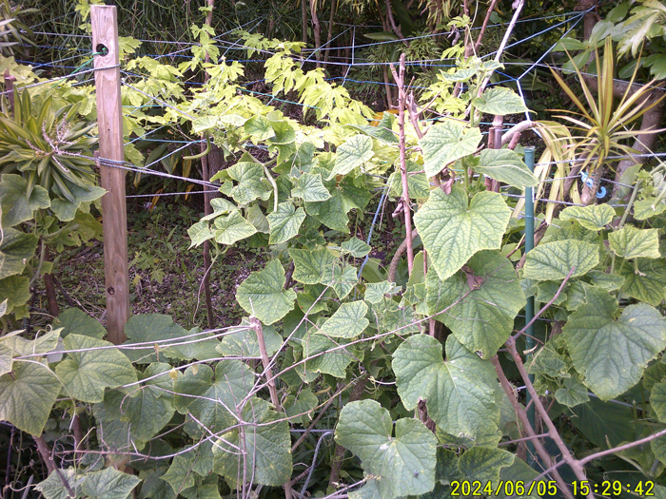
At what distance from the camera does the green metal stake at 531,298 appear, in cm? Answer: Estimated at 135 cm.
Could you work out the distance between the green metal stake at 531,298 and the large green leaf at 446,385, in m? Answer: The distance is about 0.35 m.
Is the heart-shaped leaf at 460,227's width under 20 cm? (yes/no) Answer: yes
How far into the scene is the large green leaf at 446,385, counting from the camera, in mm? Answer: Looks like 1122 mm.
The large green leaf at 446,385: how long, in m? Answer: My estimate is 0.23 m.
